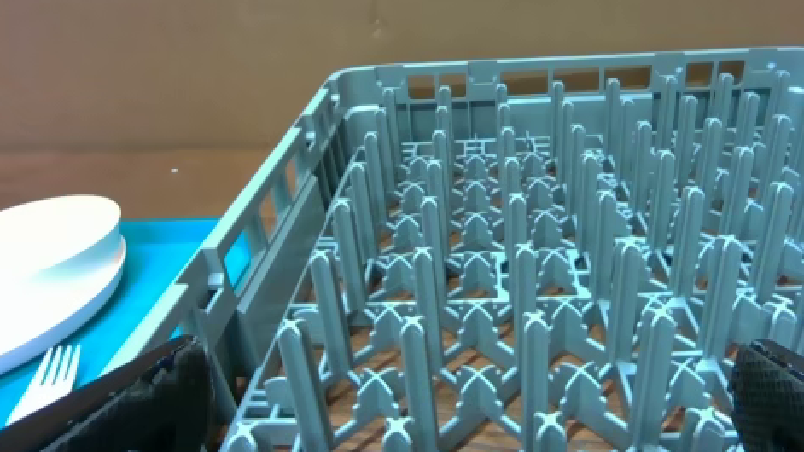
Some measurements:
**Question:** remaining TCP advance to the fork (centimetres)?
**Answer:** 17.3

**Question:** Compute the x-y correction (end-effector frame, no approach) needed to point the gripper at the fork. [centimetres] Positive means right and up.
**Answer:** [-24.9, -17.9]

